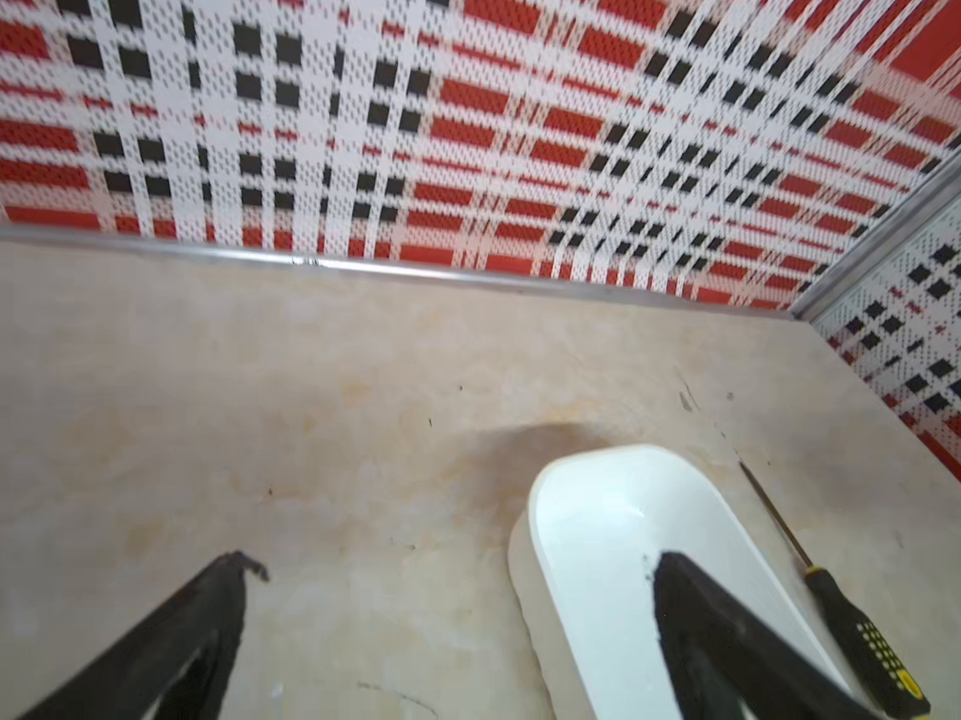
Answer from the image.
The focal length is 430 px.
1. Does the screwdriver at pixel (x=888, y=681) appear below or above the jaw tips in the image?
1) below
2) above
1
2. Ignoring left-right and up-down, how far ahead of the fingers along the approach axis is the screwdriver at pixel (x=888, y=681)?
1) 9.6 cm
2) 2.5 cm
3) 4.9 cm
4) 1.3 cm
1
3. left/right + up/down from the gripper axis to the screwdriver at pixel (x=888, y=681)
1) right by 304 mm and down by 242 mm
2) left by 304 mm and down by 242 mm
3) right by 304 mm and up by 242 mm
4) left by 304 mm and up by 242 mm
1
